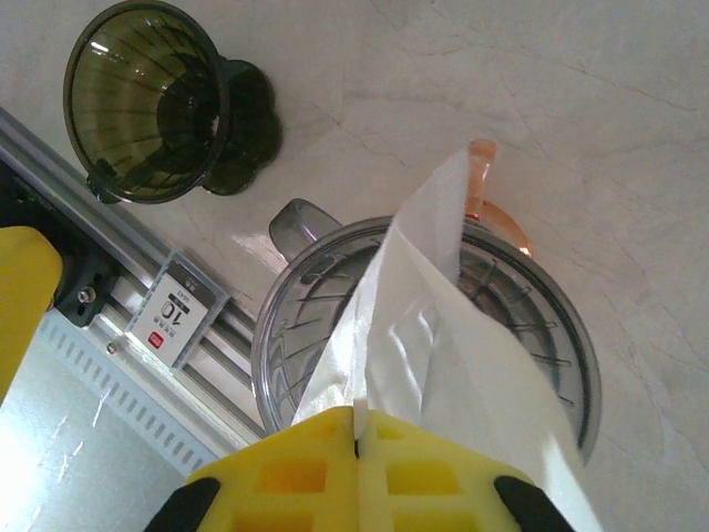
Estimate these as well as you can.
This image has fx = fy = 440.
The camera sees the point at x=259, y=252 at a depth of 32 centimeters.
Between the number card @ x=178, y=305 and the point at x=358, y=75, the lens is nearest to the point at x=358, y=75.
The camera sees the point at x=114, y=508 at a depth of 40 centimeters.
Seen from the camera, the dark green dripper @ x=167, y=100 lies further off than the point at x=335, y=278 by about 14 centimeters.
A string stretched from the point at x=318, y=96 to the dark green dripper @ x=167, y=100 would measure 10 centimeters.
